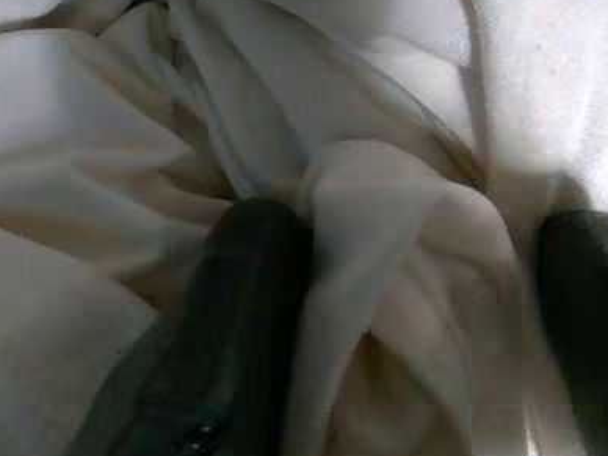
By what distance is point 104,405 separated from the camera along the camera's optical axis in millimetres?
64

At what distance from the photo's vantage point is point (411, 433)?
0.08 m

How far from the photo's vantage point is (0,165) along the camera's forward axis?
0.340 feet

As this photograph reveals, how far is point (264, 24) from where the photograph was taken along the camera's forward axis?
0.319ft

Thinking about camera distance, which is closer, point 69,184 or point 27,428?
point 27,428

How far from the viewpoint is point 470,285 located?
0.08 m

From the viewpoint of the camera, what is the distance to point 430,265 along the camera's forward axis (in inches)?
3.22

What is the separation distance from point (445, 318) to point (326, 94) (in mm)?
38

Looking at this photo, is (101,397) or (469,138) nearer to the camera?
(101,397)

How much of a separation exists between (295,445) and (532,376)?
3.4 cm

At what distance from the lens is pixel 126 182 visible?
0.10 metres

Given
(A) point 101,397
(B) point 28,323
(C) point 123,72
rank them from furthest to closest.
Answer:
(C) point 123,72 > (B) point 28,323 > (A) point 101,397

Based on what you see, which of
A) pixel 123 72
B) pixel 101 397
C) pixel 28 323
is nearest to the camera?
pixel 101 397

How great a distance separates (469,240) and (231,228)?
31 mm

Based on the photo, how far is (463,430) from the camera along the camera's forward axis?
0.257ft

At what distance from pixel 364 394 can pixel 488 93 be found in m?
0.04

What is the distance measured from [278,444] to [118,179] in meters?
0.05

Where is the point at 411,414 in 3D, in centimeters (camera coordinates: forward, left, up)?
(7.8, -1.3, -2.3)

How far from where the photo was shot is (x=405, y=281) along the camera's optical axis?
7.9cm

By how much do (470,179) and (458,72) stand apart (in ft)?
0.05

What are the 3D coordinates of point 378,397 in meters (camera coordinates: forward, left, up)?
(0.078, -0.009, -0.021)

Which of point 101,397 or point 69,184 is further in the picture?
point 69,184

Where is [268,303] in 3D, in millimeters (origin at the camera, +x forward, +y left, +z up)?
(72, 4, -8)
